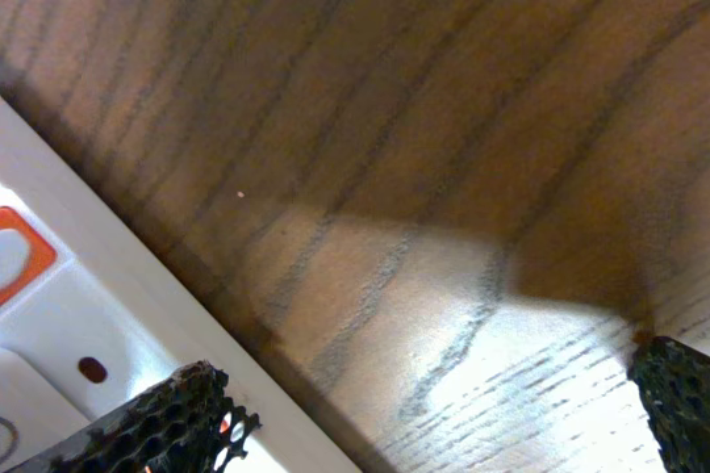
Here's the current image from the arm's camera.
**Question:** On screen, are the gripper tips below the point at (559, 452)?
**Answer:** No

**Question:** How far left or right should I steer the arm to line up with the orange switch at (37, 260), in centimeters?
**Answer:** Left: 8.1cm

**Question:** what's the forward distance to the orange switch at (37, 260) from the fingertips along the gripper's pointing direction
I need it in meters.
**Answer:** Around 0.008m

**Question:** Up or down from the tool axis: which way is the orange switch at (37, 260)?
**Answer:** Up

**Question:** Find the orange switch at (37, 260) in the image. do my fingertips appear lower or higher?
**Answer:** Lower

